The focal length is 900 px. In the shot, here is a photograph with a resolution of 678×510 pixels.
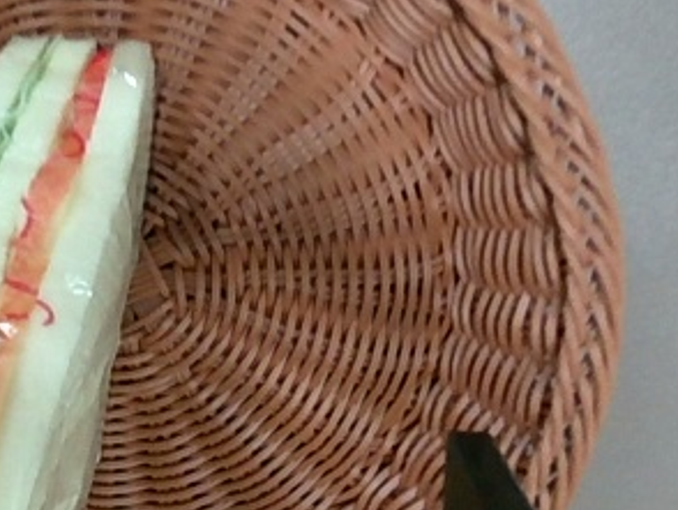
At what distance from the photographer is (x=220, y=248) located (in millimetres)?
284

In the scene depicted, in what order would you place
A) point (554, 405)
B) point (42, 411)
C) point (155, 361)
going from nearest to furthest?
1. point (42, 411)
2. point (554, 405)
3. point (155, 361)

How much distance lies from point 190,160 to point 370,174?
0.057 meters

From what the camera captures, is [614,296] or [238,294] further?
[238,294]

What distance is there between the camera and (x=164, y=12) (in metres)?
0.267

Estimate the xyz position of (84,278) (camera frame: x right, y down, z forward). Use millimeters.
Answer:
(-63, 6, 218)

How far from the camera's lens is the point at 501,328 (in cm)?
27.5

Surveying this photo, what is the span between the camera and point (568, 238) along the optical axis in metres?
0.242

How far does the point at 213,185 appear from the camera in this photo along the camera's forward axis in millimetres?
280

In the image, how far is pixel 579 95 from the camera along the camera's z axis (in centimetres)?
23.5

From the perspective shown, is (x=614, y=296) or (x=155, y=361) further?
(x=155, y=361)

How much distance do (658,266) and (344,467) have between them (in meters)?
0.123

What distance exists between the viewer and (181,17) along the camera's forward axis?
267 mm

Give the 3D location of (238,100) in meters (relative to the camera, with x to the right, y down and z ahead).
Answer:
(-0.031, -0.048, 0.272)

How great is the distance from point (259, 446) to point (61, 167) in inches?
4.90

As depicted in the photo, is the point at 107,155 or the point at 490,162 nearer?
the point at 107,155

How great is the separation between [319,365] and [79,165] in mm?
108

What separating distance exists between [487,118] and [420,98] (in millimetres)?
30

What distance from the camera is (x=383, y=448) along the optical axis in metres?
0.306

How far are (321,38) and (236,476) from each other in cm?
14.9

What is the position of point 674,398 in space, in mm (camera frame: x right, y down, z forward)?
(112, 47, 319)

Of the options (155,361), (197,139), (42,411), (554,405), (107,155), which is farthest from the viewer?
(155,361)

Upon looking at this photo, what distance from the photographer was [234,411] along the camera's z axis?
0.989 ft
